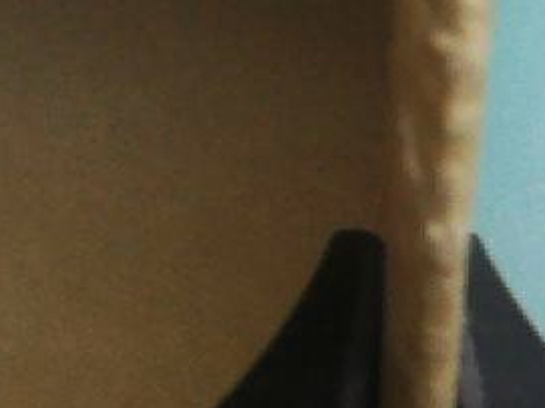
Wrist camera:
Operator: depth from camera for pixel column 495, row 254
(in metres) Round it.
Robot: 0.24m
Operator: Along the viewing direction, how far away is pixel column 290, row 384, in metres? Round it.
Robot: 0.09m
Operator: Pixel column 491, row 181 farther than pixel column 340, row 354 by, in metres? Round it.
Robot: 0.15m
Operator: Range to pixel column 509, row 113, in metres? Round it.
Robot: 0.25m
